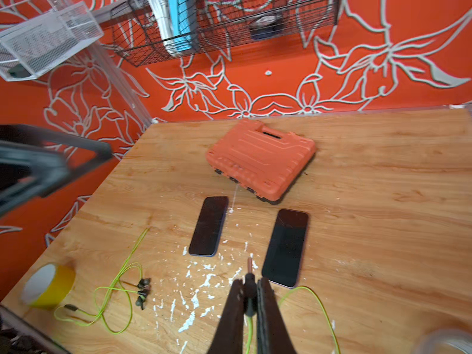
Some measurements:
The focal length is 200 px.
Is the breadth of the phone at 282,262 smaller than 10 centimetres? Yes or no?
yes
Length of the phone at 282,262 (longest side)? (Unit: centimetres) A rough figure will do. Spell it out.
fifteen centimetres
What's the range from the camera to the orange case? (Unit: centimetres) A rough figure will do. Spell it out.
fifty-two centimetres
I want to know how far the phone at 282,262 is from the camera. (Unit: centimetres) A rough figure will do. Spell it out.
forty centimetres
